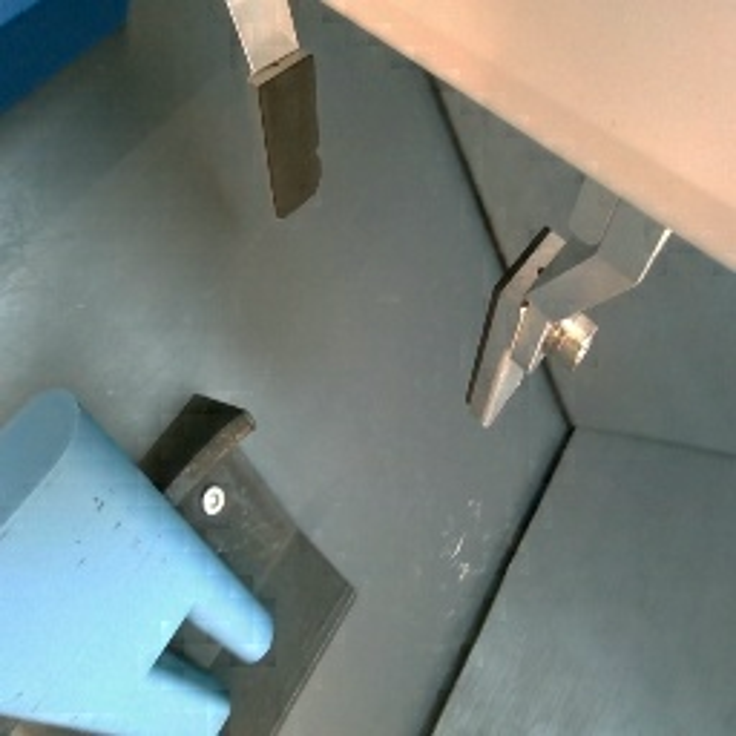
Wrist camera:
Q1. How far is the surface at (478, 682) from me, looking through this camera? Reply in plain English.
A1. Around 30 centimetres.

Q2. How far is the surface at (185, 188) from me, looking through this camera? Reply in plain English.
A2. Around 21 centimetres.

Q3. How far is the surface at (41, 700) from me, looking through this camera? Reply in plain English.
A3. Around 11 centimetres.

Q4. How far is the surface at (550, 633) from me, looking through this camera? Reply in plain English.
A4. Around 31 centimetres.

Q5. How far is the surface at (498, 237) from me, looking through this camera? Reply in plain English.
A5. Around 32 centimetres.

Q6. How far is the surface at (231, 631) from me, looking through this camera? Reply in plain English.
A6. Around 18 centimetres.

